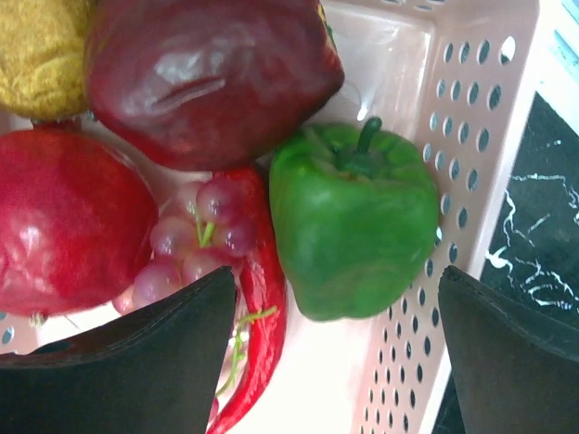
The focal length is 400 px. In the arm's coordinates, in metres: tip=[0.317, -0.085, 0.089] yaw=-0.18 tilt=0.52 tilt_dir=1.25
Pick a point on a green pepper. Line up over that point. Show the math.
Green pepper: at (353, 186)
Spot straight below the gripper: (333, 262)
Gap right in the picture ≈ 0.008 m
Gap up in the picture ≈ 0.030 m
Picture right, in the arm's axes = (cos(yaw), sin(yaw)) = (cos(-0.18), sin(-0.18)) = (0.984, -0.179)
Picture up, in the arm's axes = (-sin(yaw), cos(yaw)) = (0.179, 0.984)
Move = gap right × picture right + gap up × picture up = 0.008 × (0.984, -0.179) + 0.030 × (0.179, 0.984) = (0.013, 0.028) m
Target = tip + move = (0.317, -0.085) + (0.013, 0.028) = (0.330, -0.057) m
Distance to move = √(0.013² + 0.028²) = 0.031 m
Lined up already (within 0.02 m)? 0.031 ≥ 0.02, so no
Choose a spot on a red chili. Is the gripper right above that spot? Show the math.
Red chili: at (263, 279)
Spot straight below the gripper: (333, 262)
Gap right in the picture ≈ -0.031 m
Gap up in the picture ≈ -0.023 m
Picture right, in the arm's axes = (cos(yaw), sin(yaw)) = (cos(-0.18), sin(-0.18)) = (0.984, -0.179)
Picture up, in the arm's axes = (-sin(yaw), cos(yaw)) = (0.179, 0.984)
Move = gap right × picture right + gap up × picture up = -0.031 × (0.984, -0.179) + (-0.023) × (0.179, 0.984) = (-0.035, -0.017) m
Target = tip + move = (0.317, -0.085) + (-0.035, -0.017) = (0.282, -0.102) m
Distance to move = √((-0.035)² + (-0.017)²) = 0.039 m
Lined up (within 0.02 m)? 0.039 ≥ 0.02, so no
